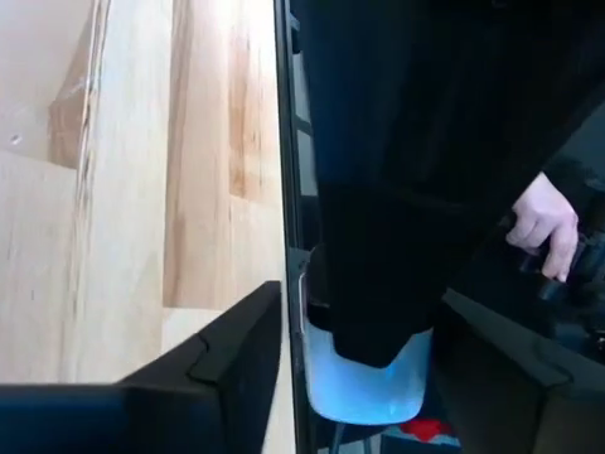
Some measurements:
Q1. Give me the depth of the spot at x=226, y=346. Use inches. Round it.
A1. 3 in

Q2. Range to the spot at x=537, y=63? Use inches. Round it.
A2. 2 in

Q3. From where this photo was taken, how far away is the spot at x=30, y=296? Use inches. Round it.
A3. 6 in

Q4. i need the depth for the spot at x=264, y=164
Use inches. Round it.
A4. 11 in

Q5. The spot at x=204, y=37 or the spot at x=85, y=75: which one is nearer the camera?
A5. The spot at x=85, y=75

Q6. At what distance from the camera does the spot at x=80, y=32 appear? Use inches. Round it.
A6. 8 in

Q7. What is the Euclidean distance between the spot at x=264, y=164 and the spot at x=226, y=346? Use inches. Round it.
A7. 9 in

